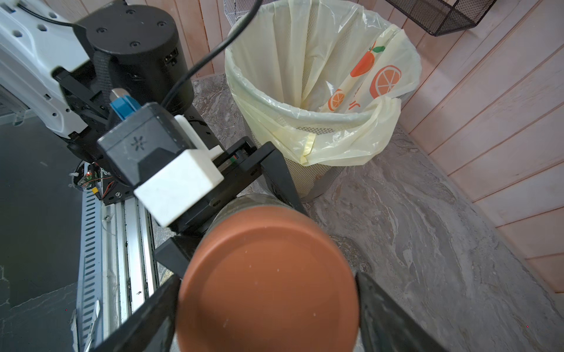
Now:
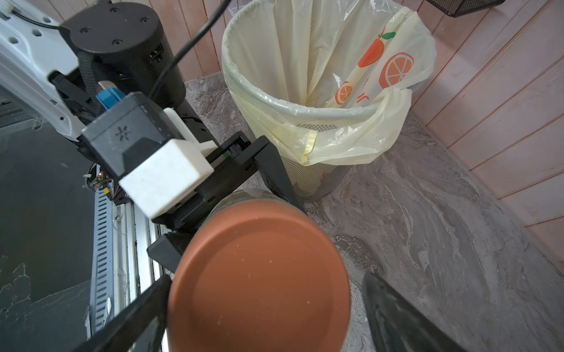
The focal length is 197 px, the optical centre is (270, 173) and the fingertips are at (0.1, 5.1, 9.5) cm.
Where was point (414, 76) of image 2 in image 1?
[402, 87]
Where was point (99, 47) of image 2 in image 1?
[116, 47]
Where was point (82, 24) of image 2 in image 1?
[99, 24]
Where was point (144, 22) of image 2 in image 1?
[161, 26]
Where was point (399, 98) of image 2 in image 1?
[390, 106]
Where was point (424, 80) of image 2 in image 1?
[411, 91]
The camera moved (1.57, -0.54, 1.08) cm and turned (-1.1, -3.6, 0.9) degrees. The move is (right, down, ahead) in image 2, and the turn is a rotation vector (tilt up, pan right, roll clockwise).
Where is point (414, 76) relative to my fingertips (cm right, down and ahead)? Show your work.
Same point in image 1: (402, 87)
Lens distortion: small
Corrected for the turn = (402, 87) rotated by (1.1, 3.6, -0.9) degrees = (421, 76)
Parallax in x = 421 - 414 = 7 px, too small to triangulate
Estimated depth ≈ 21.4 cm
Right of the camera ≈ 15.7 cm
Down from the camera ≈ -9.9 cm
From the fingertips = (right, down, depth) - fingertips = (15.7, -9.9, 21.4) - (0.1, 5.1, 9.5) = (15.6, -15.0, 11.9) cm
Would the fingertips close on that exact spot? no
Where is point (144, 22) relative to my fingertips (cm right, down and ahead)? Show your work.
Same point in image 1: (161, 26)
Lens distortion: small
Corrected for the turn = (161, 26) rotated by (1.1, 3.6, -0.9) degrees = (173, 27)
Parallax in x = 173 - 144 = 29 px
Pixels from centre = 173 - 270 = -97 px
Depth = (focal length · move right - pixels from centre · move ahead) / parallax = (197 · 1.57 - (-97) · 1.08) / 29 = (309.29 - (-104.76)) / 29 = 414.05 / 29 = 14.3 cm
Right of the camera ≈ -9.1 cm
Down from the camera ≈ -10.3 cm
From the fingertips = (right, down, depth) - fingertips = (-9.1, -10.3, 14.3) - (0.1, 5.1, 9.5) = (-9.2, -15.4, 4.8) cm
Would the fingertips close on that exact spot? no
